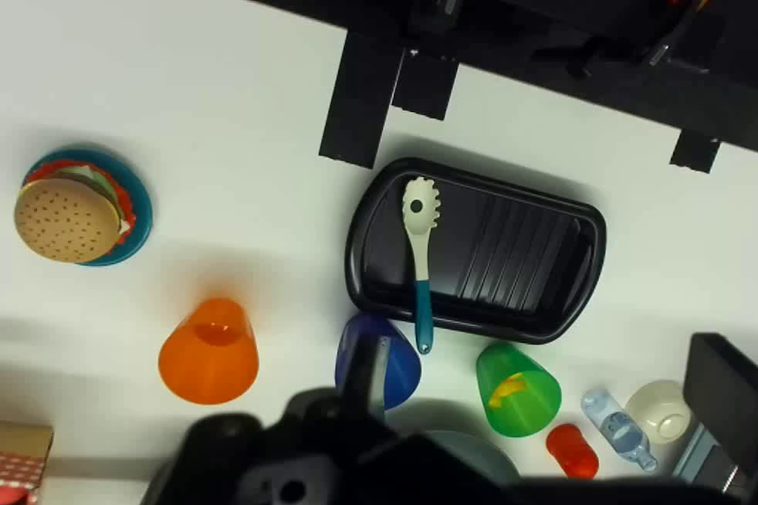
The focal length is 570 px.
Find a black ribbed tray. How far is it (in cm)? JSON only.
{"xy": [517, 238], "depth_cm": 56.4}
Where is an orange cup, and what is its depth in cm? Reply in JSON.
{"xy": [208, 354], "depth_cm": 53.1}
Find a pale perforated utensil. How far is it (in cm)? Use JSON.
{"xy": [421, 203], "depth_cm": 52.8}
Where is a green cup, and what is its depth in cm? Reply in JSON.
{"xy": [517, 384], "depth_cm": 58.6}
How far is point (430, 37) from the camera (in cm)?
48.6
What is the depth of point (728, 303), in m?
0.651
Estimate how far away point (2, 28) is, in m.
0.425
